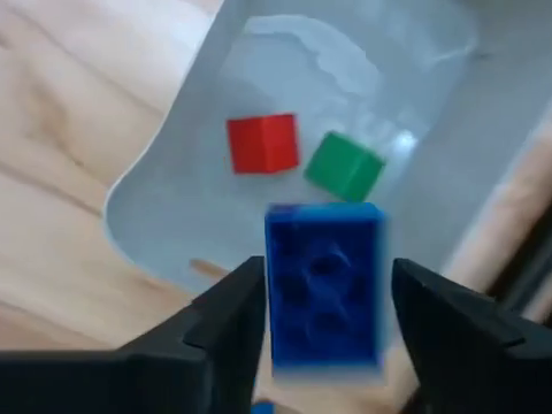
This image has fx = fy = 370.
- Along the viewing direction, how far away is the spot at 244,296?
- 0.079 m
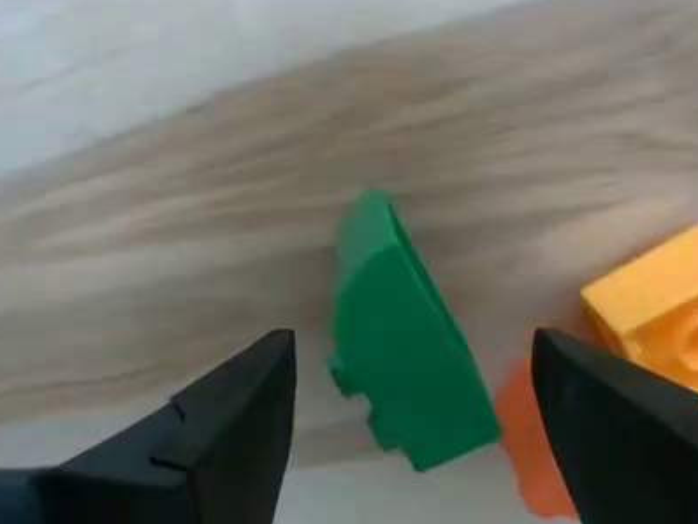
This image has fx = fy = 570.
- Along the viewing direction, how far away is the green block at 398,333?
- 0.101 m
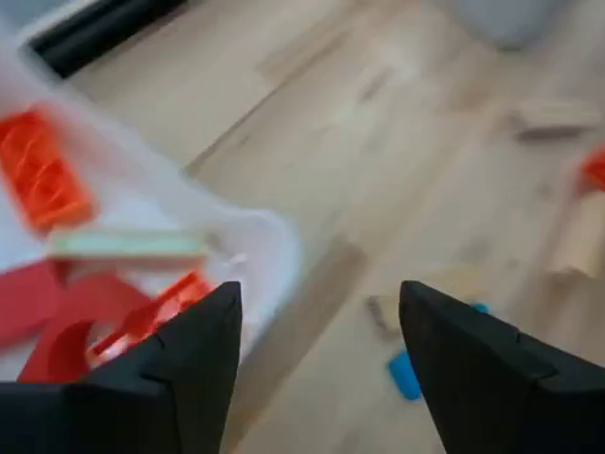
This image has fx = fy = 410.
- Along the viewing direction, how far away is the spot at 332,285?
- 0.259 m
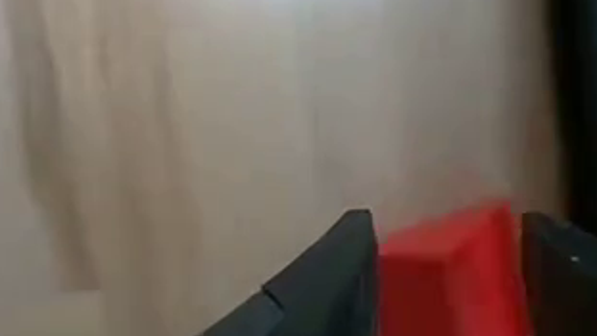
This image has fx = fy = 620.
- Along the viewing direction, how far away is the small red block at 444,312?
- 0.118 m
